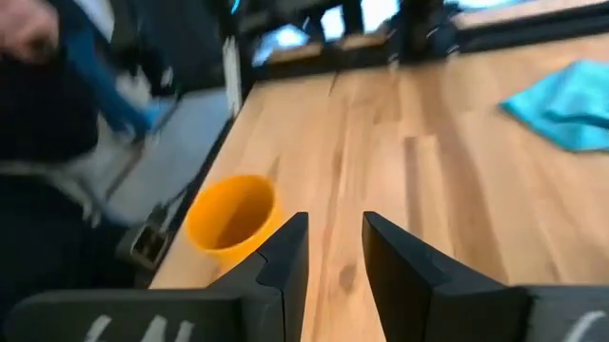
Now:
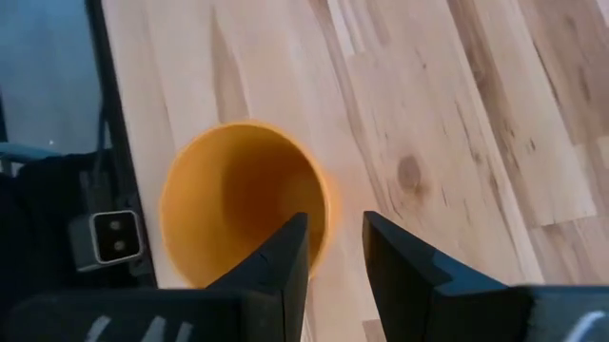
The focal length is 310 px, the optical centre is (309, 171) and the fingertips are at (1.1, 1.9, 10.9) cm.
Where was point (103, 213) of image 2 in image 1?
[152, 227]
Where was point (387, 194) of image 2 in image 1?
[327, 287]
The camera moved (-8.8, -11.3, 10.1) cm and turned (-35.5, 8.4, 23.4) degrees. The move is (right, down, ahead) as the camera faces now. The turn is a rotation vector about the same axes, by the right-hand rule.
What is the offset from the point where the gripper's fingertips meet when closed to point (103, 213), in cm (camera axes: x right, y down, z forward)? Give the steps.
In image 1: (152, 227)
Lens distortion: small
Without the rotation = (152, 227) rotated by (35.5, -8.4, -23.4) degrees = (85, 106)
Shift in y = 106 − 213 = -107 px
Pixels from centre = 106 − 171 = -65 px
Depth = (focal length × move down − pixels from centre × move ahead) / shift = (310 × (-11.3) − (-65) × 10.1) / (-107) = (-3503 − (-656.5)) / (-107) = -2846.5 / (-107) = 26.6 cm
Right of the camera ≈ -17.9 cm
Down from the camera ≈ 3.6 cm
From the fingertips = (right, down, depth) − fingertips = (-17.9, 3.6, 26.6) − (1.1, 1.9, 10.9) = (-19.0, 1.7, 15.7) cm
Is that point where the fingertips would close? no
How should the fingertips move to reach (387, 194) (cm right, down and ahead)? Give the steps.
In image 1: (327, 287)
Lens distortion: small
Without the rotation = (327, 287) rotated by (35.5, -8.4, -23.4) degrees = (285, 86)
Shift in y = 86 − 194 = -108 px
Pixels from centre = 86 − 171 = -85 px
Depth = (focal length × move down − pixels from centre × move ahead) / shift = (310 × (-11.3) − (-85) × 10.1) / (-108) = (-3503 − (-858.5)) / (-108) = -2644.5 / (-108) = 24.5 cm
Right of the camera = (x − centre x) × depth / focal length = (387 − 309) × 24.5 / 310 = 6.2 cm
Down from the camera = (y − centre y) × depth / focal length = (194 − 171) × 24.5 / 310 = 1.8 cm
From the fingertips = (right, down, depth) − fingertips = (6.2, 1.8, 24.5) − (1.1, 1.9, 10.9) = (5.1, -0.1, 13.6) cm
Is that point where the fingertips would close? no
